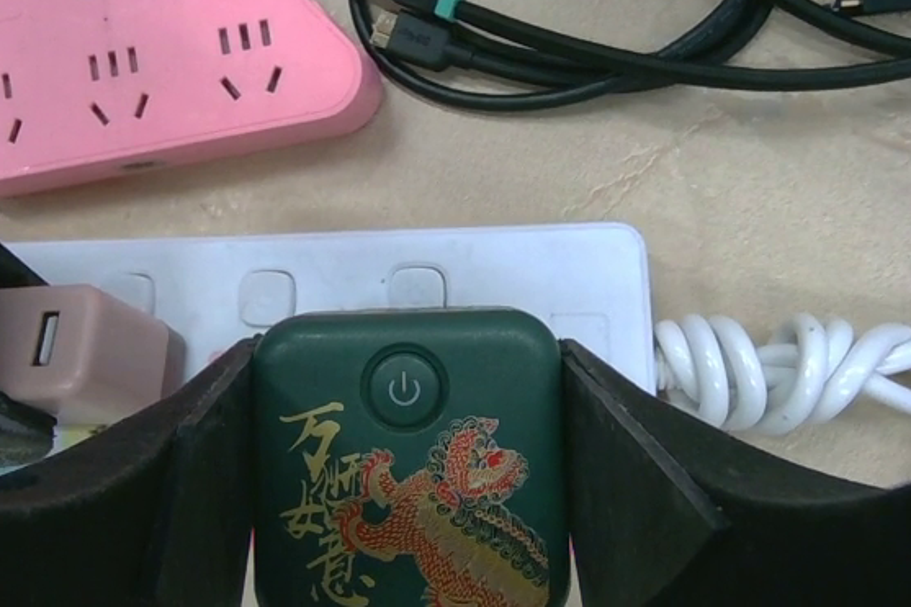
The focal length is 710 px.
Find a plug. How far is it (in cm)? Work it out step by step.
Position in the image: (59, 346)
Endpoints: (35, 406), (85, 287)
Size in pixels = √((85 − 35)² + (406 − 287)²) = 129 px
True size ≈ 2.7 cm
Distance = focal length × true size / size in pixels = 710 × 2.7 / 129 = 14.9 cm
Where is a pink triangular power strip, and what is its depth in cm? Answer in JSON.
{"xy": [141, 54], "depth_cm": 21.1}
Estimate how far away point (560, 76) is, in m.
0.22
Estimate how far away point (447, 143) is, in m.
0.23
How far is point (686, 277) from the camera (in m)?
0.21
